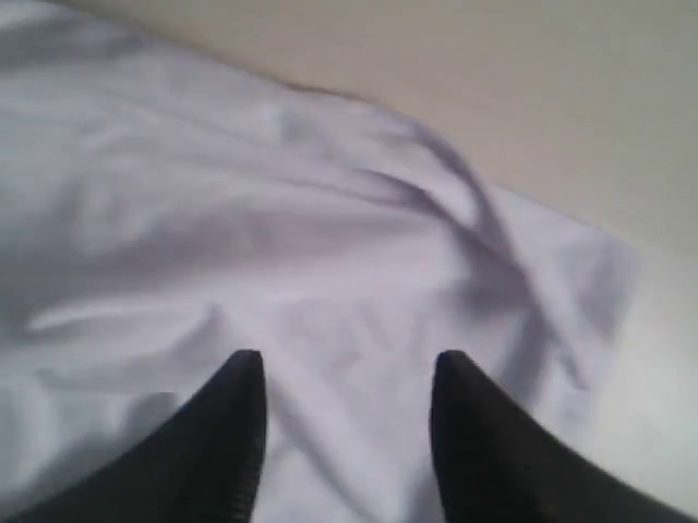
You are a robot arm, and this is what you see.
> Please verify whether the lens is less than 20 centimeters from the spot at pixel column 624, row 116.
Nope
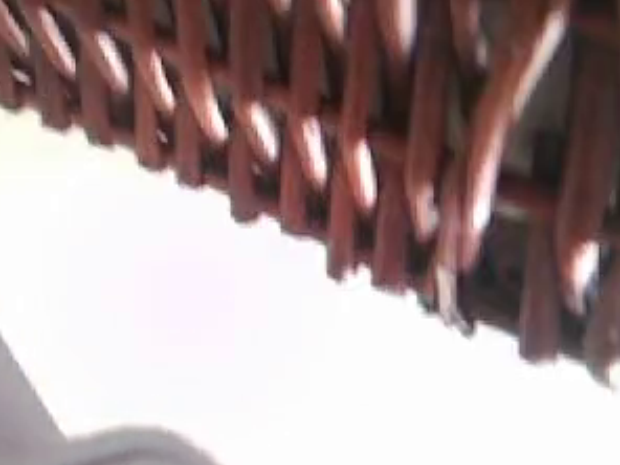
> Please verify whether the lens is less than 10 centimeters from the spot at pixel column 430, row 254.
Nope
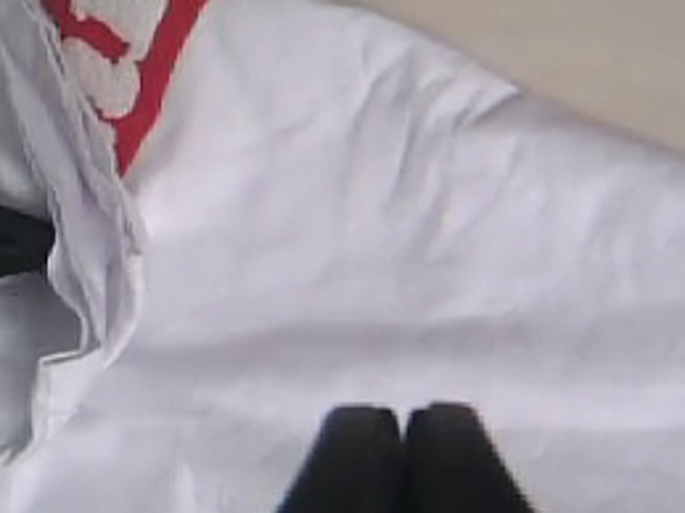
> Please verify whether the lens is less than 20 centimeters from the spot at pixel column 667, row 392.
Nope
